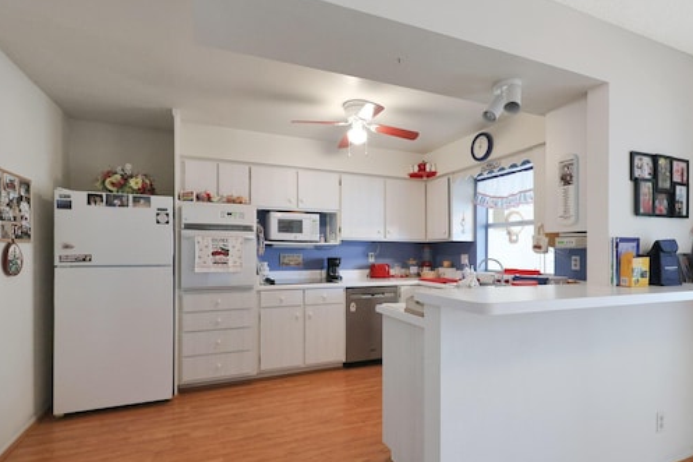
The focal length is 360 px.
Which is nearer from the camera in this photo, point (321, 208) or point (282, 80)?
point (282, 80)

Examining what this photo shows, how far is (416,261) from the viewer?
16.0 ft

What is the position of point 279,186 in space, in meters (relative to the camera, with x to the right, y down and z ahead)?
(-0.71, -0.47, 3.97)

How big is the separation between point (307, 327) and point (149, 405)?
4.92ft

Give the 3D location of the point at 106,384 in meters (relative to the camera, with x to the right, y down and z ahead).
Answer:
(-1.90, 1.23, 2.91)

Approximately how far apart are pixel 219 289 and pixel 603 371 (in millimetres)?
3022

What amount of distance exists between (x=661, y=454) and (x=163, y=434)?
3131 millimetres

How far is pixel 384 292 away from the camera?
406 cm

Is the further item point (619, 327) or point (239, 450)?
point (239, 450)

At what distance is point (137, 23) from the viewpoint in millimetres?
2137

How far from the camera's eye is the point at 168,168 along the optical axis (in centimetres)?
399

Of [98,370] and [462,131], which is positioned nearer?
[98,370]

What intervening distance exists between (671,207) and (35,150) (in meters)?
4.38

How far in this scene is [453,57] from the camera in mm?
1676

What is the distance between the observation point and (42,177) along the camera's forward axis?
9.98 feet

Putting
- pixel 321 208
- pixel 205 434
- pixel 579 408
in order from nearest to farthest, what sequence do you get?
pixel 579 408, pixel 205 434, pixel 321 208

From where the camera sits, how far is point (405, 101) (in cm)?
300

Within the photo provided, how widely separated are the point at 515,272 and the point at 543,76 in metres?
2.21

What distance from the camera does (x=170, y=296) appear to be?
3.15 metres

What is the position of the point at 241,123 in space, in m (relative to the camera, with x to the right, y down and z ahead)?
(-1.01, -1.04, 3.64)

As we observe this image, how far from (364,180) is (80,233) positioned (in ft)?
9.12

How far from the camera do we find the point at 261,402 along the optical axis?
302 centimetres

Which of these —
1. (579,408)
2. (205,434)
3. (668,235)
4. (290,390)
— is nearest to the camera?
(579,408)
